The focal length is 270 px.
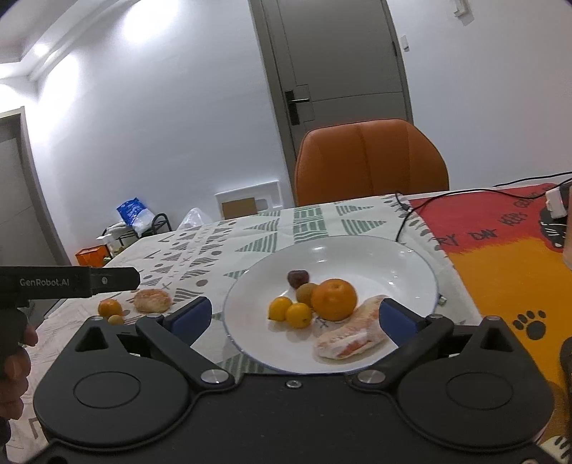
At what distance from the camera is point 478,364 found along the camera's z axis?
5.0 cm

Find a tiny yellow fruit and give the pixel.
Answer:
[115, 319]

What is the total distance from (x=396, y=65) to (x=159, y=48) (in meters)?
1.647

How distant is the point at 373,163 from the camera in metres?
0.782

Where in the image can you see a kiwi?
(306, 292)

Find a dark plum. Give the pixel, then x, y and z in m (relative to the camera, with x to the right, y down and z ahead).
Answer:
(297, 277), at (0.013, 0.051, 0.297)

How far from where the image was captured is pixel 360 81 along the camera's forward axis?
4.752 feet

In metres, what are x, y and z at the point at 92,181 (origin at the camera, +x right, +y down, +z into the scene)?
(-1.737, -0.453, 1.899)

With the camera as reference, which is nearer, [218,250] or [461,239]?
[461,239]

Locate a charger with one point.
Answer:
(555, 201)

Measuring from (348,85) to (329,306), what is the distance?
1.622 metres

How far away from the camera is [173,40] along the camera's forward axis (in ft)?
4.614

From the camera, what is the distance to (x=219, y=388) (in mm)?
52

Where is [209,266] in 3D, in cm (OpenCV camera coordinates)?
(-12.0, 5.4, 40.5)

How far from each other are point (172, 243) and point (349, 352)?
0.480 metres

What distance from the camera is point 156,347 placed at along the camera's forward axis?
6.7 centimetres

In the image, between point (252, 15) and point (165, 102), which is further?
point (165, 102)

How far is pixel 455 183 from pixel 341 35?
1.142 meters

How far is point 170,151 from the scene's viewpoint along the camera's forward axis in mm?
1752

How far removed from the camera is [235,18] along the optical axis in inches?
52.37

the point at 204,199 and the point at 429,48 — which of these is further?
the point at 204,199

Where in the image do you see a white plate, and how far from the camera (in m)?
(394, 256), 0.276 m

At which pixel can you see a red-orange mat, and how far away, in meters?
(501, 250), 0.278 meters
